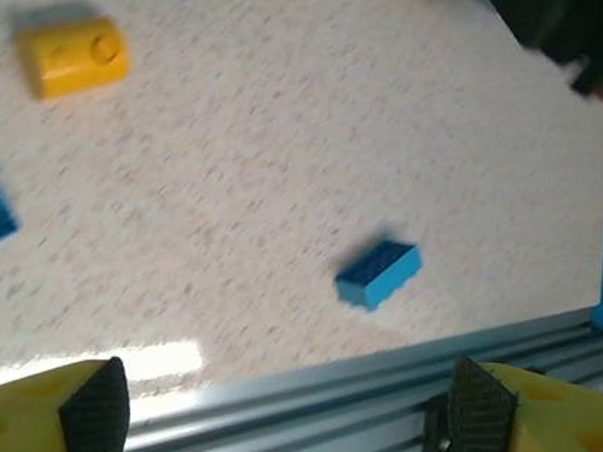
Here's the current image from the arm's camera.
Operator: Give the depth of the tabletop at pixel column 297, row 97 relative to the camera. Measure in mm.
Robot: 379
Operator: Give the depth of the spot at column 291, row 215 relative to the camera. Measure in mm.
Robot: 387
Operator: Give the depth of the spot at column 2, row 163 relative to the camera. Measure in mm.
Robot: 265
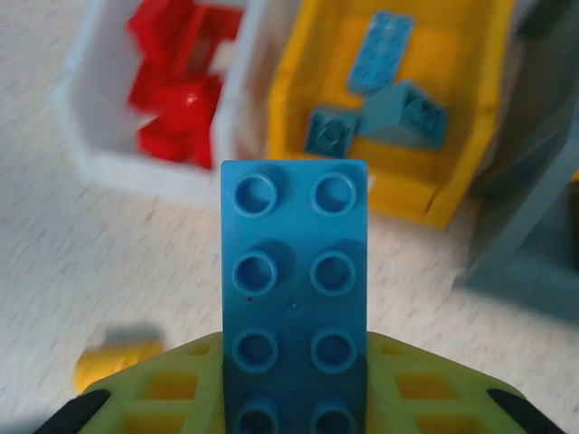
Operator: Give the depth of the blue two-wide brick at pixel column 296, row 299 relative to the camera. Measure in mm.
Robot: 74
Operator: Give the depth of the white bin at pixel column 91, row 154 relative to the camera. Measure in mm.
Robot: 243
Operator: Give the depth of the spot at column 296, row 228 relative to the camera. Measure in mm.
Robot: 74
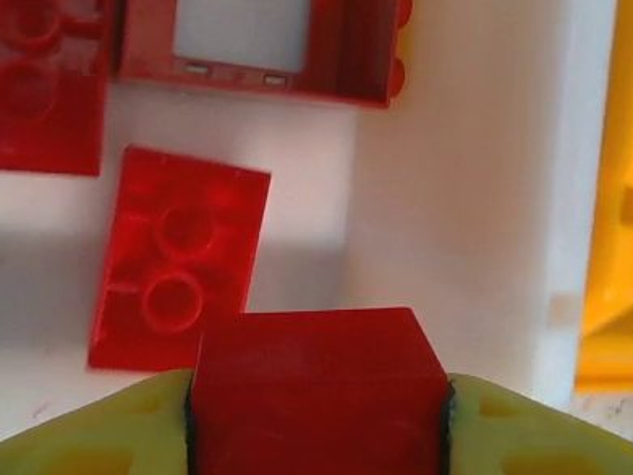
Operator: Give the depth of the flat brick at pixel column 20, row 2 relative to the camera. Measure in mm.
Robot: 116
Operator: Give the depth of the white bin at pixel column 505, row 115 relative to the camera. Measure in mm.
Robot: 115
Operator: Give the depth of the smaller brick at pixel column 178, row 261 relative to the camera. Measure in mm.
Robot: 135
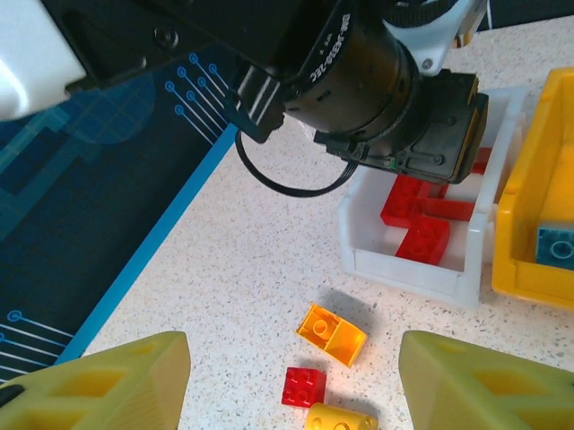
Operator: Give the depth of the yellow bin at pixel column 525, row 224 relative to the camera. Measure in mm.
Robot: 263
Operator: Give the depth of the blue brick at pixel column 556, row 244 relative to the camera. Measure in mm.
Robot: 257
Operator: Give the depth of the spot at column 552, row 99 relative to the camera. Measure in mm.
Robot: 265
